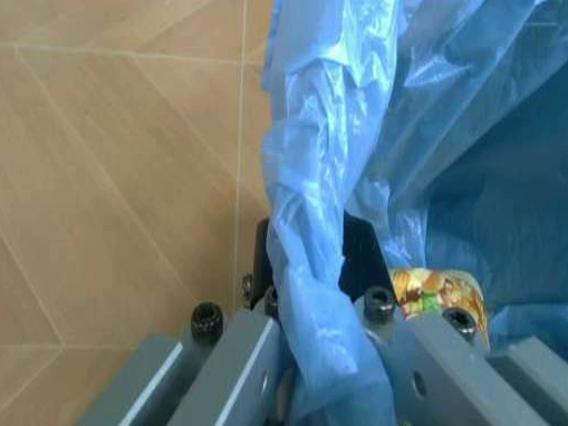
[INFO] distance camera to the spot at pixel (6,364) (centimetres): 41.8
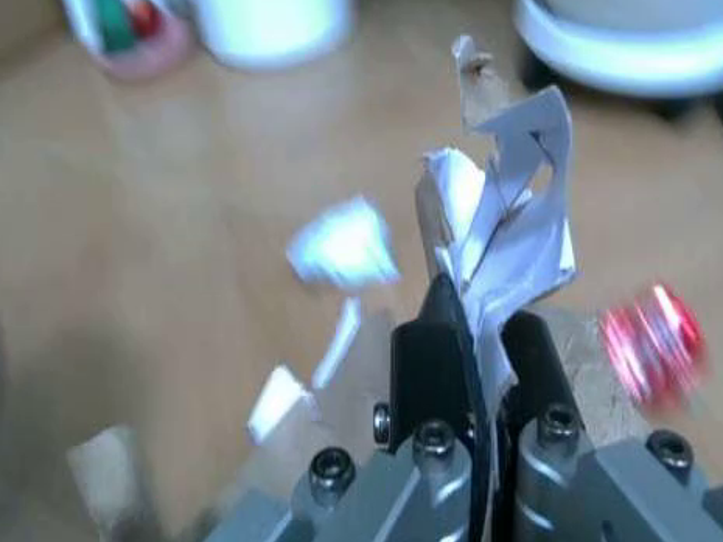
[INFO] distance camera to the spot at pixel (0,375) (centimetres): 65.3
